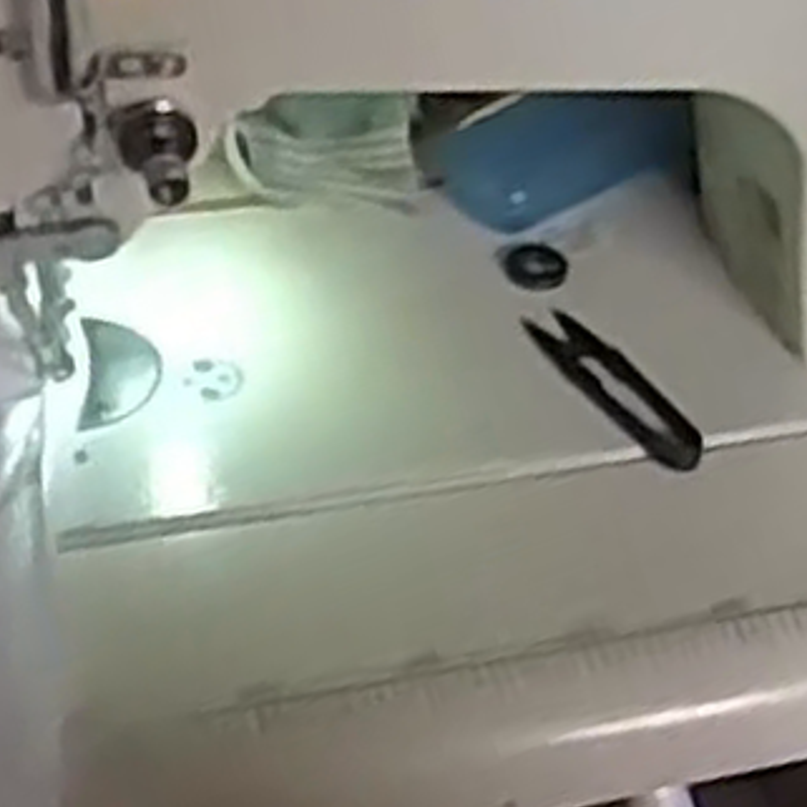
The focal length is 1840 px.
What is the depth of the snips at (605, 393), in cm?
68.2
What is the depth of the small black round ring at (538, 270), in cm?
73.7
